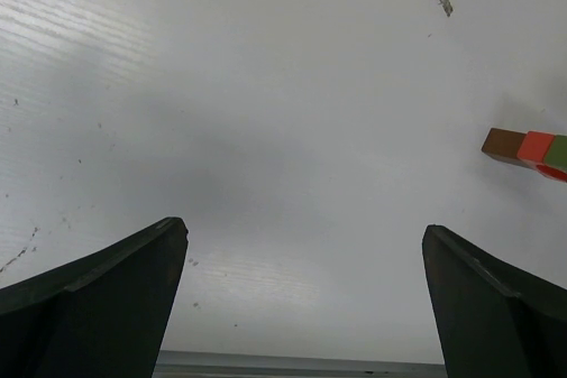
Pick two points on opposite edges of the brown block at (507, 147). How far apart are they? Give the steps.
True size ≈ 3.3 cm
Endpoints: (503, 162), (512, 132)
Size in pixels = √((512 - 503)² + (162 - 132)²) = 31 px
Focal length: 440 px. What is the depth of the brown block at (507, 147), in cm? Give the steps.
Depth = focal length · true size / size in pixels = 440 · 3.3 / 31 = 46.8 cm
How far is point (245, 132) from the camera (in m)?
0.365
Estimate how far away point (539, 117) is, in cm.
53.5
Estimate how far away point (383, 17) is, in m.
0.400
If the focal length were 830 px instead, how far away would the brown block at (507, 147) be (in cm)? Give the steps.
Depth = focal length · true size / size in pixels = 830 · 3.3 / 31 = 88.4 cm
